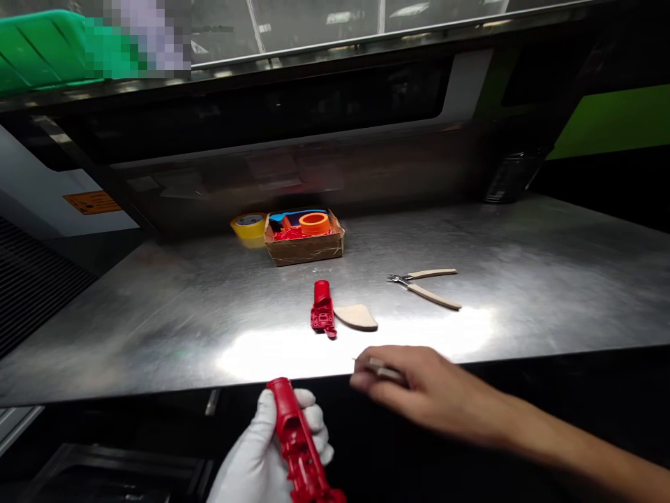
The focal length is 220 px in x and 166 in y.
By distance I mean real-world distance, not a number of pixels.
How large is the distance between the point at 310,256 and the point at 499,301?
32.7 centimetres

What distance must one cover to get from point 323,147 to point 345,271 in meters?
0.416

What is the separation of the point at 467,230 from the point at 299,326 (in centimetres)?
46.8

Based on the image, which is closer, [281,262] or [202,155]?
[281,262]

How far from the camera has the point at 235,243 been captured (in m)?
0.591

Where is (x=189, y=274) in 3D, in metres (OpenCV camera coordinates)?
(-0.327, 0.067, 0.467)

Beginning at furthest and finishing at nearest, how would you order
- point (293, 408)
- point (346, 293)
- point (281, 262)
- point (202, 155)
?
point (202, 155)
point (281, 262)
point (346, 293)
point (293, 408)

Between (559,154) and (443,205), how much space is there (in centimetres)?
27.7

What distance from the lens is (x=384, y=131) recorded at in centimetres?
55.7

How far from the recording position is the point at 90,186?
54.2 cm

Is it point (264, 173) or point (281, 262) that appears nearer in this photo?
point (281, 262)

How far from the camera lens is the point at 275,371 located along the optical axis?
0.279m

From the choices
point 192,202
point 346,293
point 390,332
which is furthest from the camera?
point 192,202

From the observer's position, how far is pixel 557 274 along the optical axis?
0.402 metres

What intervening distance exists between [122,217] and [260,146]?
1.598 ft

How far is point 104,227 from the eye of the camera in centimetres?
60.6

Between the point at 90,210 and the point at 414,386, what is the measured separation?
94.2cm

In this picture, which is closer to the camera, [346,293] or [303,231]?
[346,293]

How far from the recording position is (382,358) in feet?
0.705

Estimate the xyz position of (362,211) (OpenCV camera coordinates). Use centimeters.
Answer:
(8.0, -15.6, 66.8)

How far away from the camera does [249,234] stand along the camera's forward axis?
23.70 inches

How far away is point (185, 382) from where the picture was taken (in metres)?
0.267

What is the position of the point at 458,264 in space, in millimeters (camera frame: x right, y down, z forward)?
(227, 33, 438)
